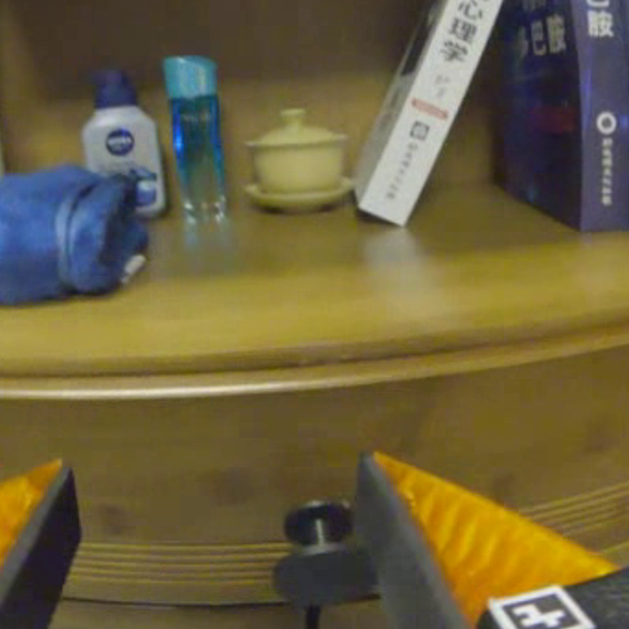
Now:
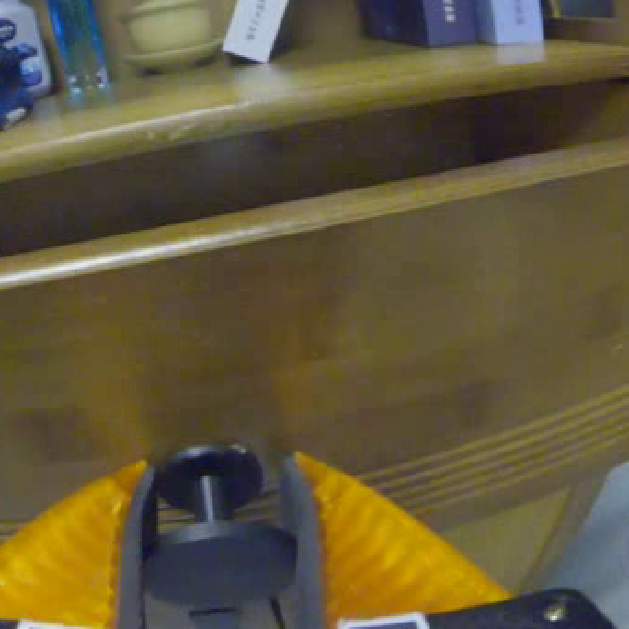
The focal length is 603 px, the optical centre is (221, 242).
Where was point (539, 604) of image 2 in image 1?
on the gripper
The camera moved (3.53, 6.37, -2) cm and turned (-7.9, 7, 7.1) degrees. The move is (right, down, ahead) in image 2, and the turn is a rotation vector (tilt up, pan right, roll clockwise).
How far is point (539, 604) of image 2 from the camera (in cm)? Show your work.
Same point in image 1: it moves with the camera, so can't triangulate
Depth ≈ 6.3 cm
